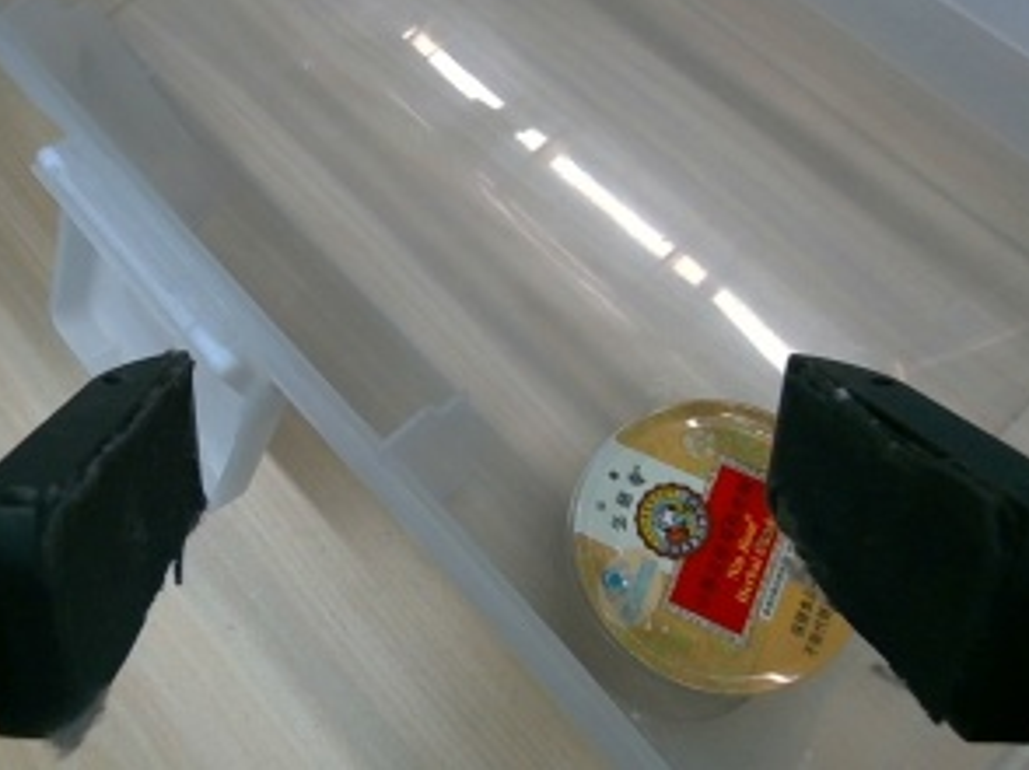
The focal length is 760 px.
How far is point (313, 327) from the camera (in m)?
0.238
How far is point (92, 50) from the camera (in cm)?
27.6
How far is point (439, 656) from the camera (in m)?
0.207
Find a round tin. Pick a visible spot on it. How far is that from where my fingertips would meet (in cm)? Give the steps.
Where the fingertips would meet: at (479, 394), depth ≈ 11.2 cm
Round tin: at (705, 600), depth ≈ 17.6 cm
Ahead = object depth - fingertip depth = 17.6 - 11.2 = 6.4 cm
Right of the fingertips ≈ 5.8 cm
Down from the fingertips ≈ 5.2 cm
Total distance = √(ahead² + right² + down²) = √(6.4² + 5.8² + 5.2²) = 10.1 cm
